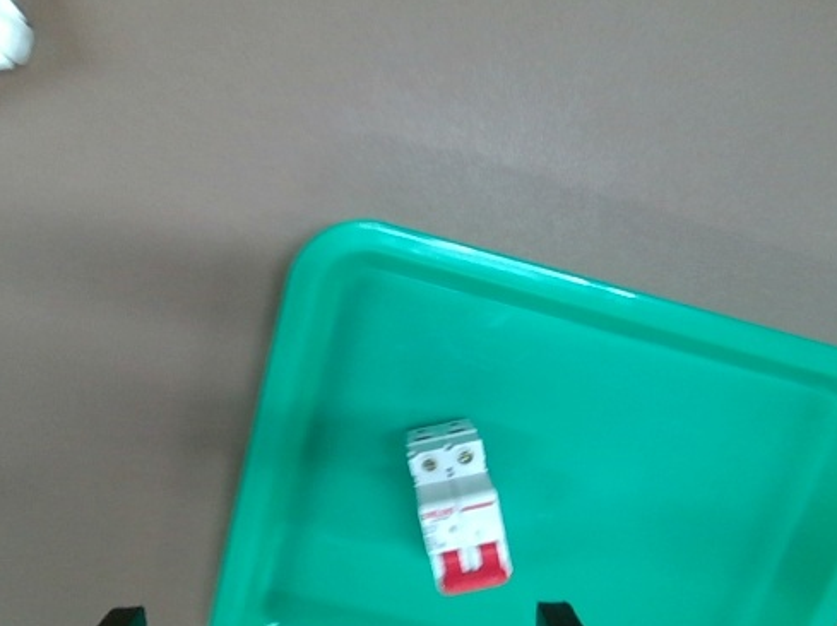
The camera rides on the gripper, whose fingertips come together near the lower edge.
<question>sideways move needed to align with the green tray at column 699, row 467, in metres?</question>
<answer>Right 0.186 metres.</answer>
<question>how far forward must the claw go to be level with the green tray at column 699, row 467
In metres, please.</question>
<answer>About 0.198 metres.</answer>
